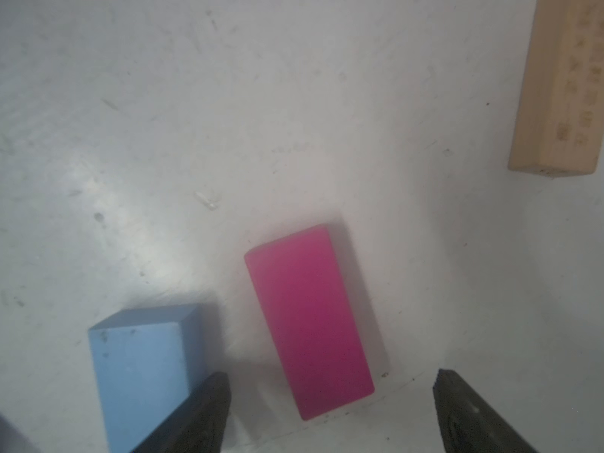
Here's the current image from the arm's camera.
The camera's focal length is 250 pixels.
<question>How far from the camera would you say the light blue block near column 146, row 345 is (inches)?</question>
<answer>3.1 inches.</answer>
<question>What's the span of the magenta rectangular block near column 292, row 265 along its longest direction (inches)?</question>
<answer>close to 2.4 inches</answer>
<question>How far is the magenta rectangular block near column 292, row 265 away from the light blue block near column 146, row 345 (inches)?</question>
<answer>It's about 2.0 inches.</answer>
